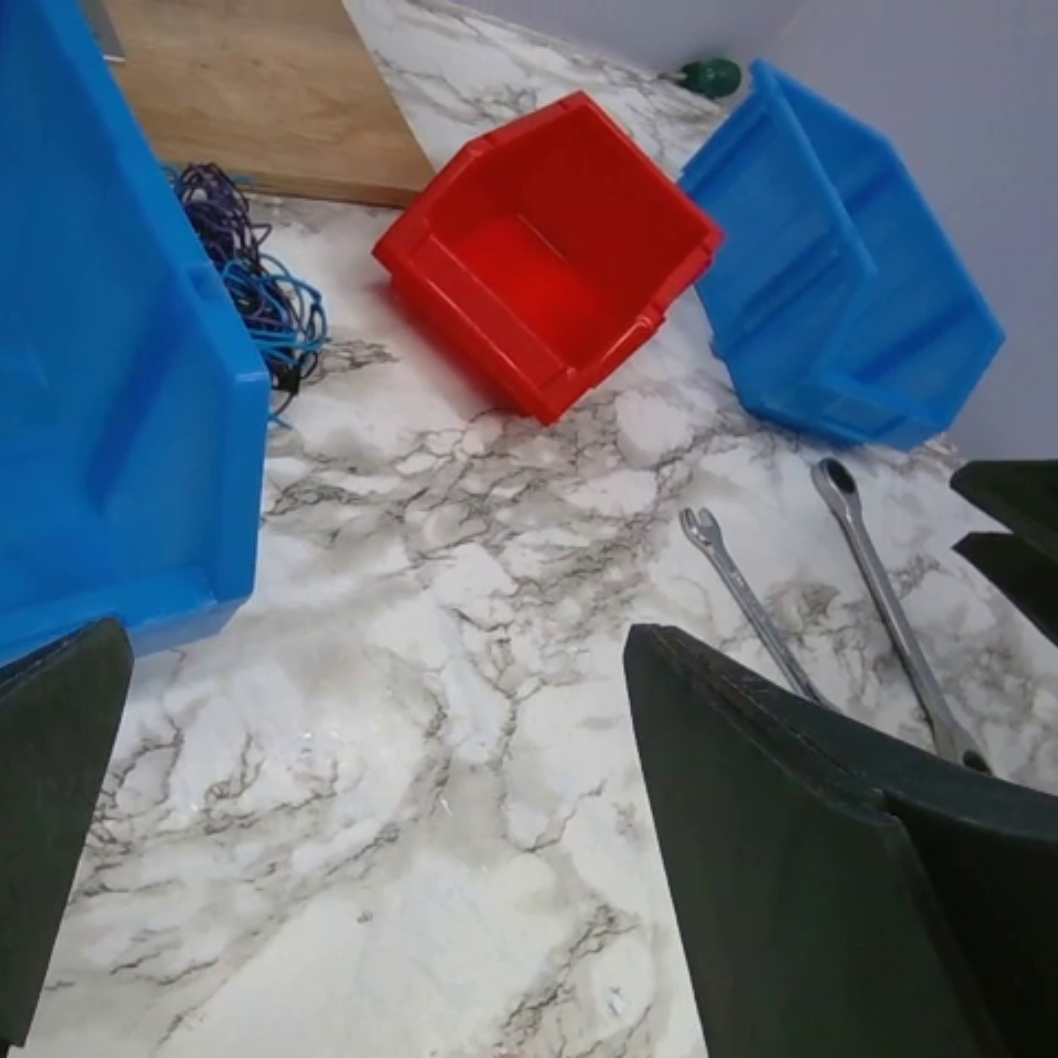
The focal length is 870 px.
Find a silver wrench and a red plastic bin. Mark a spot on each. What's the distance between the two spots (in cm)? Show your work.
Silver wrench: at (832, 474), depth: about 57.1 cm
Red plastic bin: at (547, 252), depth: about 53.0 cm
Difference across the image: about 23.7 cm
Depth difference = 57.1 - 53.0 = 4.1 cm
Straight-line distance = sqrt(difference across the image^2 + depth difference^2) = sqrt(23.7^2 + 4.1^2) = 24.1 cm
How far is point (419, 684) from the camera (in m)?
0.333
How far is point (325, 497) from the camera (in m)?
0.354
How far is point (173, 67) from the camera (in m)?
0.418
